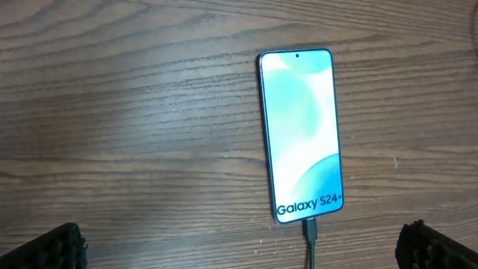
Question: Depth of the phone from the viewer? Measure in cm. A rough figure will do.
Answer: The phone sits about 28 centimetres away.

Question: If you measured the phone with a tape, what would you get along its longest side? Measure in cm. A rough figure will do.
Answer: Around 16 centimetres, longest side.

